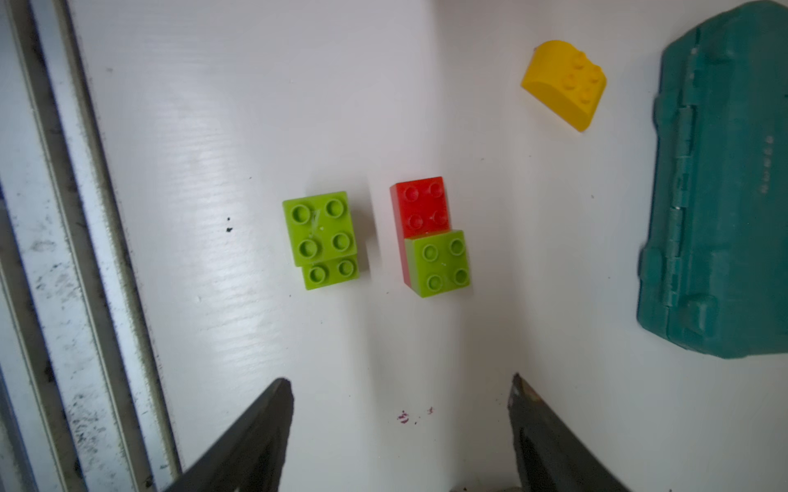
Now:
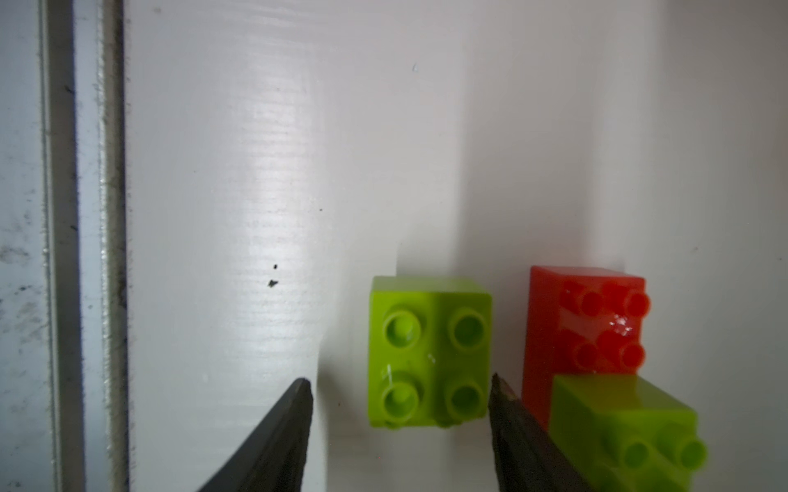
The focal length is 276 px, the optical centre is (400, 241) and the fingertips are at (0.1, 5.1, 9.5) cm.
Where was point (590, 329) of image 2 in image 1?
[415, 207]
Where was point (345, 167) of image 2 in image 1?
[260, 148]
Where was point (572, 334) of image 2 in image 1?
[407, 213]
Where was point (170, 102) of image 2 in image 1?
[132, 127]
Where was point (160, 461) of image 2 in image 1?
[178, 360]
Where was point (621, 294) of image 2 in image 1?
[426, 186]
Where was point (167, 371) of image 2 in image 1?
[169, 300]
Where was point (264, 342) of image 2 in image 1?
[232, 268]
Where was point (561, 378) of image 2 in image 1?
[408, 239]
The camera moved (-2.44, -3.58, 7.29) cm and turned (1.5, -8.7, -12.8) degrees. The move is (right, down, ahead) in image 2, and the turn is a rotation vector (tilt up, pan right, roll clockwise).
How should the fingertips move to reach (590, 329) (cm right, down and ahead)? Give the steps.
In image 1: (415, 207)
Lens distortion: small
Corrected for the turn = (415, 207) rotated by (-1.5, 8.7, 12.8) degrees = (464, 223)
Disparity in x = 464 - 590 = -126 px
Pixels from centre = 464 - 400 = 64 px
Depth = (focal length · move right - pixels from centre · move ahead) / disparity = (276 · (-2.44) - 64 · 7.29) / (-126) = (-673.44 - 466.56) / (-126) = -1140 / (-126) = 9.0 cm
Right of the camera ≈ 6.2 cm
Down from the camera ≈ 2.7 cm
From the fingertips = (right, down, depth) - fingertips = (6.2, 2.7, 9.0) - (0.1, 5.1, 9.5) = (6.1, -2.4, -0.5) cm
Would the fingertips close on that exact spot? no
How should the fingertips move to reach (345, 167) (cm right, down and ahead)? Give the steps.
In image 1: (260, 148)
Lens distortion: small, but non-square pixels can throw off triangulation
Depth by eye ≈ 10.1 cm
Right of the camera ≈ -2.0 cm
Down from the camera ≈ -2.5 cm
From the fingertips = (right, down, depth) - fingertips = (-2.0, -2.5, 10.1) - (0.1, 5.1, 9.5) = (-2.1, -7.6, 0.6) cm
Would the fingertips close on that exact spot? no
